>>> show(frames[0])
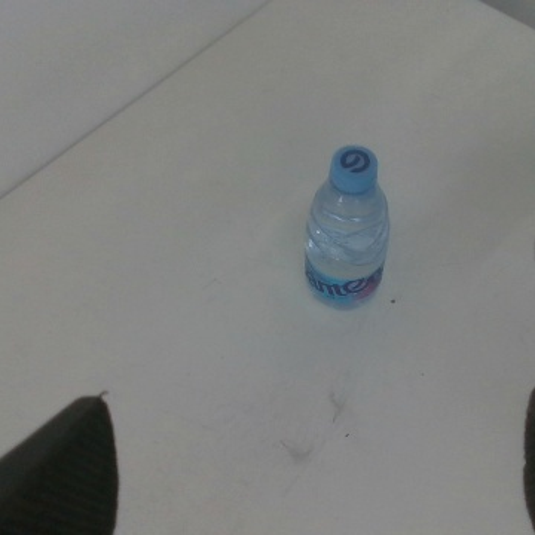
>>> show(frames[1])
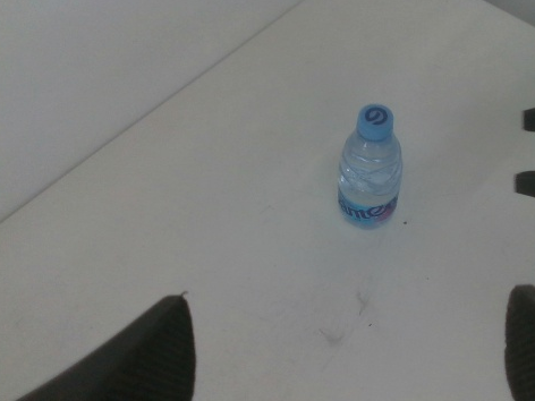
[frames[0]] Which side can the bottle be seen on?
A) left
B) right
B
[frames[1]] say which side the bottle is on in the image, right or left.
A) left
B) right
B
